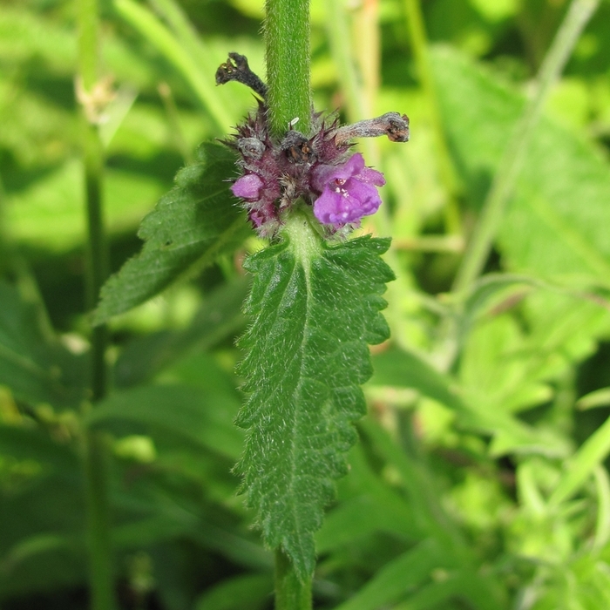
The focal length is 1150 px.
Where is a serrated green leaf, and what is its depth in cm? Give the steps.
Pixel: (305, 376)
Edges: (300, 577), (310, 227)
Size in pixels = √((310 - 300)² + (577 - 227)²) = 350 px
Real size ≈ 4.5 cm
Distance from the camera = focal length · real size / size in pixels = 1150 · 4.5 / 350 = 14.8 cm
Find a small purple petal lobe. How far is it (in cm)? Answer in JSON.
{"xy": [346, 192], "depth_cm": 14.4}
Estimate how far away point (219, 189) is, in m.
0.157
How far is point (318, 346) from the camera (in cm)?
14.8
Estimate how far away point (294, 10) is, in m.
0.138
